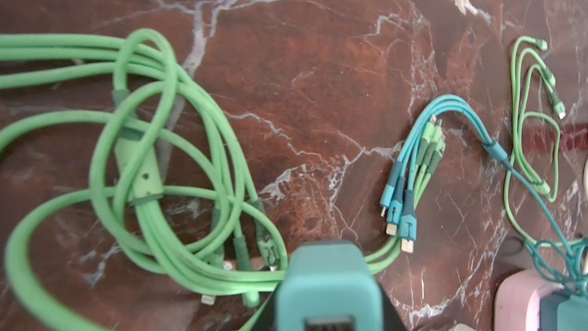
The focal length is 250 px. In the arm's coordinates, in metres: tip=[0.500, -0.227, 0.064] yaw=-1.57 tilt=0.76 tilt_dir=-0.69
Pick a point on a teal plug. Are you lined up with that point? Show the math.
Teal plug: at (328, 296)
Going straight down, the gripper lands at: (285, 265)
Error right in the picture: about -0.016 m, ignoring height (the point only appears right of the landing spot because of the viewpoint)
Error up in the picture: about 0.013 m, ignoring height (the point only appears below the landing spot because of the viewpoint)
Picture right, in the arm's axes = (cos(yaw), sin(yaw)) = (cos(-1.57), sin(-1.57)) = (0.001, -1.000)
Picture up, in the arm's axes = (-sin(yaw), cos(yaw)) = (1.000, 0.001)
Move = error right * picture right + error up * picture up = -0.016 * (0.001, -1.000) + 0.013 * (1.000, 0.001) = (0.013, 0.016) m
Goal = tip + move = (0.500, -0.227) + (0.013, 0.016) = (0.513, -0.211) m
Length of the move = sqrt(0.013^2 + 0.016^2) = 0.021 m
Lined up (within 0.02 m)? 0.021 >= 0.02, so no
